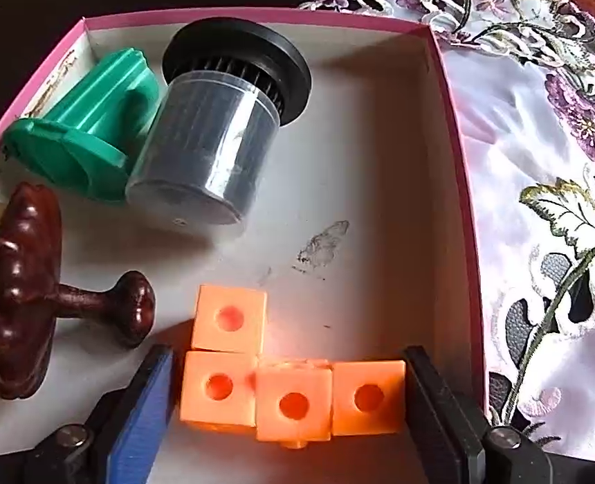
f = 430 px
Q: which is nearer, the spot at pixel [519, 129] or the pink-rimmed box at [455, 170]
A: The pink-rimmed box at [455, 170] is nearer the lens.
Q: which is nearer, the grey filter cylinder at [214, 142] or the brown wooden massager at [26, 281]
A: The brown wooden massager is nearer the lens.
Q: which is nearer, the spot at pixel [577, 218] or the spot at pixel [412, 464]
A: The spot at pixel [412, 464] is nearer the lens.
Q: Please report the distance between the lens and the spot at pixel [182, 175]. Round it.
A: It's 0.12m away.
